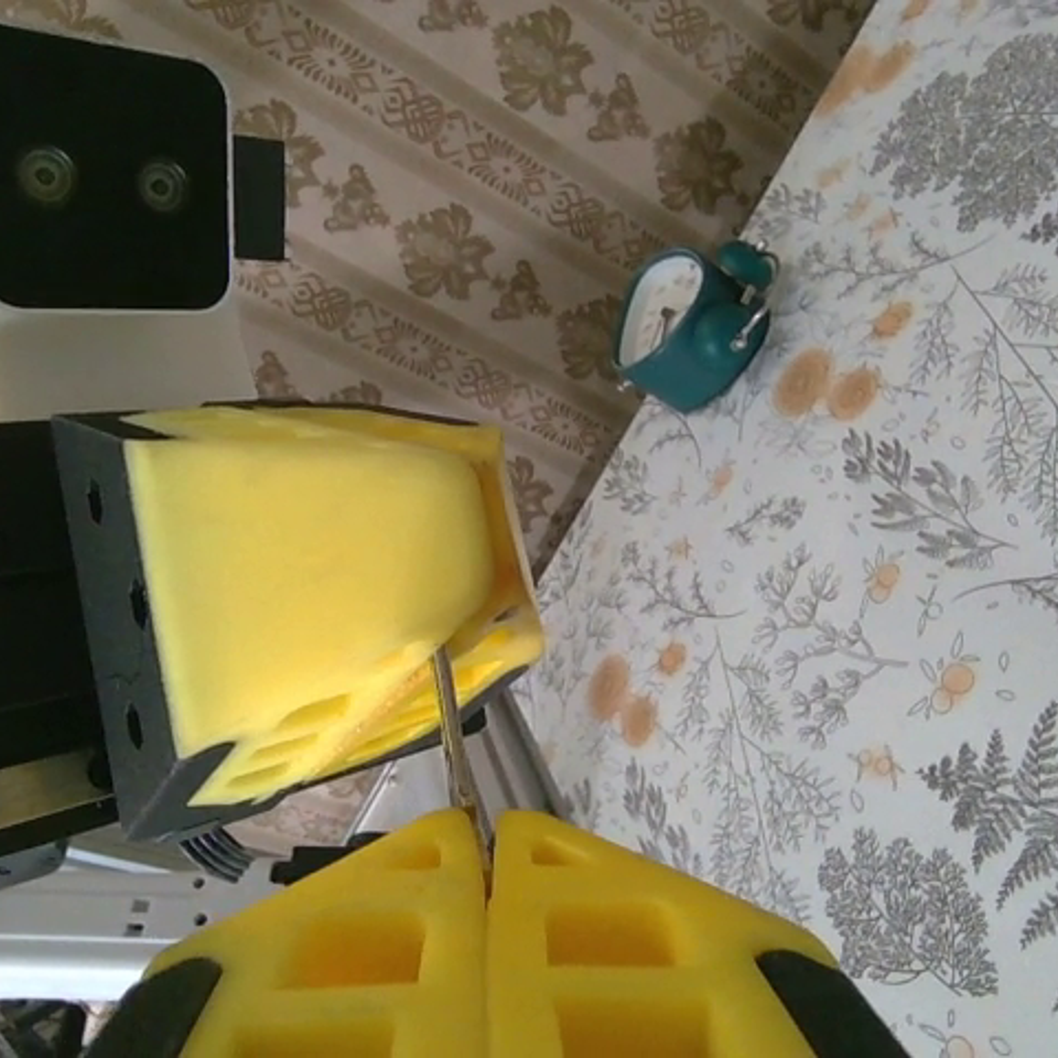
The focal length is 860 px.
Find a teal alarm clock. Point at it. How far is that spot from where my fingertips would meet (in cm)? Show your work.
Where the fingertips would meet: pixel (486, 856), depth ≈ 9.3 cm
Teal alarm clock: pixel (693, 329), depth ≈ 48.1 cm
Forward = object depth - fingertip depth = 48.1 - 9.3 = 38.8 cm
Right of the fingertips ≈ 12.0 cm
Down from the fingertips ≈ -14.7 cm
Total distance = sqrt(forward^2 + right^2 + down^2) = sqrt(38.8^2 + 12.0^2 + (-14.7)^2) = 43.2 cm
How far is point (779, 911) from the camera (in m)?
0.346
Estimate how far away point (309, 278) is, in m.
0.601
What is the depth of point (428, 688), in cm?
10.2
